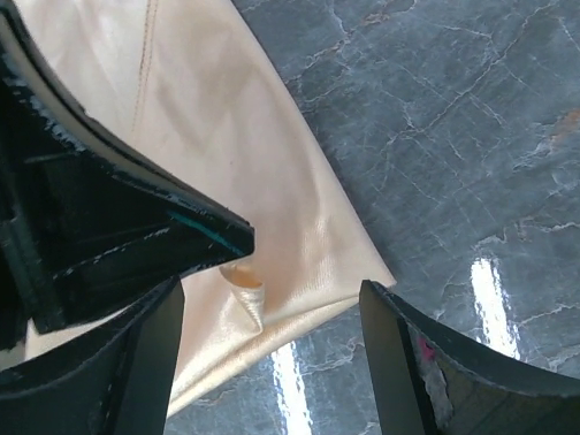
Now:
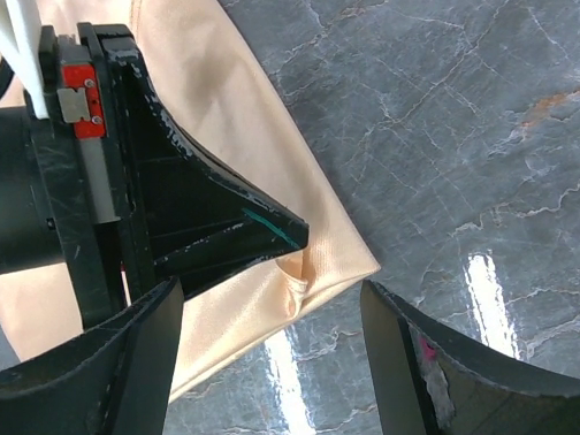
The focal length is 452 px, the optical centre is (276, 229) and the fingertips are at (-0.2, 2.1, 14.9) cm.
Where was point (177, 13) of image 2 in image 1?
[193, 17]
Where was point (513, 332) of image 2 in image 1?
[536, 348]
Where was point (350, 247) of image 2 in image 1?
[363, 257]
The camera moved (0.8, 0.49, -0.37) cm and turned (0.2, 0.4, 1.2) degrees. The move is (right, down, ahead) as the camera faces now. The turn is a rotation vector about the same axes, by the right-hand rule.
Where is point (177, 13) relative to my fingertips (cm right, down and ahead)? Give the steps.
In image 1: (193, 17)
Lens distortion: small
Corrected for the turn = (193, 17) rotated by (-0.2, -0.4, -1.2) degrees = (185, 20)
Parallax in x = 185 - 177 = 8 px, too small to triangulate
Depth by eye: about 26.9 cm
Right of the camera = (x - centre x) * depth / focal length = (177 - 276) * 26.9 / 452 = -5.9 cm
Down from the camera = (y - centre y) * depth / focal length = (13 - 229) * 26.9 / 452 = -12.9 cm
Offset = (right, down, depth) - fingertips = (-5.9, -12.9, 26.9) - (-0.2, 2.1, 14.9) = (-5.7, -15.0, 12.0) cm
Would closing now pinch that exact spot? no
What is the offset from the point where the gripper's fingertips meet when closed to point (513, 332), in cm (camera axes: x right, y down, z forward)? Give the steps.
In image 1: (536, 348)
Lens distortion: small
Corrected for the turn = (536, 348) rotated by (-0.2, -0.4, -1.2) degrees = (534, 344)
Parallax in x = 534 - 513 = 21 px
Pixels from centre = 534 - 276 = 258 px
Depth = (focal length * move right - pixels from centre * move ahead) / parallax = (452 * 0.8 - 258 * (-0.37)) / 21 = (361.6 - (-95.46)) / 21 = 457.06 / 21 = 21.8 cm
Right of the camera: about 11.6 cm
Down from the camera: about 5.0 cm
Offset = (right, down, depth) - fingertips = (11.6, 5.0, 21.8) - (-0.2, 2.1, 14.9) = (11.8, 2.9, 6.9) cm
Would closing now pinch that exact spot? no
